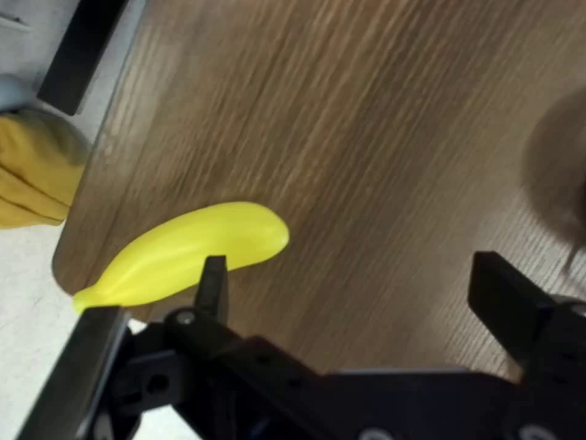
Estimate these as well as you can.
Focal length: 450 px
- How far is the banana at (184, 251) to pixel (139, 228) (centimeters)?
- About 3.9 cm.
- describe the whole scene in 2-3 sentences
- A bright yellow banana, probably a toy, lies near the rounded corner of a brown wood-grain surface. Black gripper fingers come in from the bottom of the frame, and a dark shadow falls on the right side. Past the left edge of the surface there's a pale floor with some mustard-yellow fabric and a black bar-shaped item.
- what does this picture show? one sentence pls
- A black robot gripper over a brown wood-grain surface with a yellow banana on it.
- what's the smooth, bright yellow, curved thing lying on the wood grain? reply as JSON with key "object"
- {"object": "banana"}
